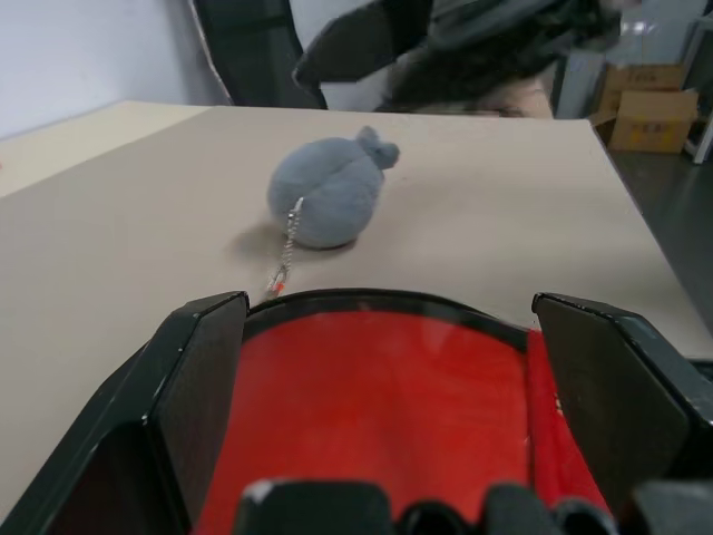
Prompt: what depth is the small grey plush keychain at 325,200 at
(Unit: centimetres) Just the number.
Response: 30.2

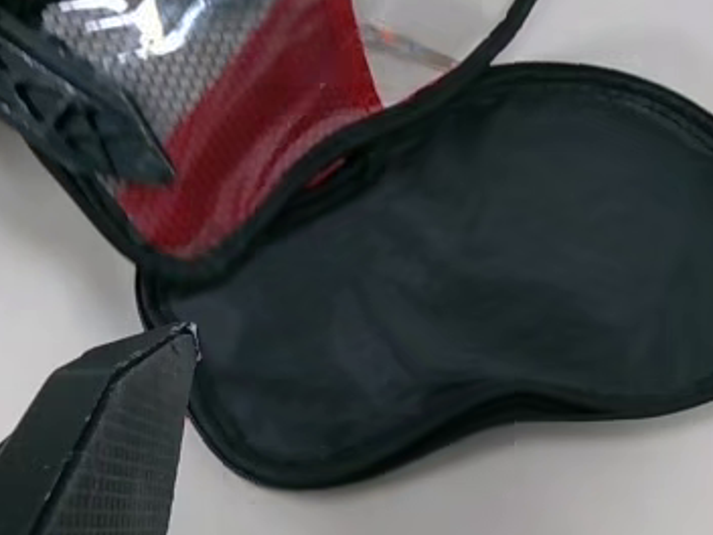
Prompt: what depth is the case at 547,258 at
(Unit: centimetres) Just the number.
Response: 30.6

